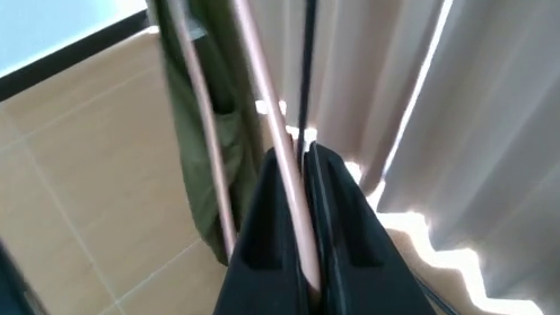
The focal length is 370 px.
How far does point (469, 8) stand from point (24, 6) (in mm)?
1540

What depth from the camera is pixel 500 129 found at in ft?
2.218

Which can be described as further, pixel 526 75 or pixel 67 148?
pixel 67 148

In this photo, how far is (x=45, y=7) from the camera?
1428 millimetres

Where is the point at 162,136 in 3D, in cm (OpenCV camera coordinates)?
(-43.9, -7.9, 135.6)

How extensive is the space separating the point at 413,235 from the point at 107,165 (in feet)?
3.451

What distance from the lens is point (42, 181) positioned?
50.30 inches

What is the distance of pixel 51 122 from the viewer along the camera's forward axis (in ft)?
4.689

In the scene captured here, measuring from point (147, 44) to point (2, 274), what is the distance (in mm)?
1439

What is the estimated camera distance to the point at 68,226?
1173mm

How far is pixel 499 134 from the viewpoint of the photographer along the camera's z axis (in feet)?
2.246

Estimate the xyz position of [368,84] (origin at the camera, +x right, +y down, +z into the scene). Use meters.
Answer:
(0.196, -0.162, 0.819)

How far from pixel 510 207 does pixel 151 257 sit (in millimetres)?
954

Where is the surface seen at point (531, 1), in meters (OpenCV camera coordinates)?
(0.339, -0.210, 0.499)

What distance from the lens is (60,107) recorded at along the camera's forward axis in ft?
4.833

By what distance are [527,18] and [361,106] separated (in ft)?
1.329

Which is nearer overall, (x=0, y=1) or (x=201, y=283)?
(x=201, y=283)

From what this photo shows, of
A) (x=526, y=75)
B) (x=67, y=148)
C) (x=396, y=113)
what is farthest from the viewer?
(x=67, y=148)

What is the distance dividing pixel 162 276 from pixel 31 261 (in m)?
0.438

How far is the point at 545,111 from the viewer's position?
59.0 cm

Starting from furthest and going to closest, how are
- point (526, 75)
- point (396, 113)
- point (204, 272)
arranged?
point (204, 272) → point (396, 113) → point (526, 75)

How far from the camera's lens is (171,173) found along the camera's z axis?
1.260 meters

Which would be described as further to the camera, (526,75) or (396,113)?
(396,113)
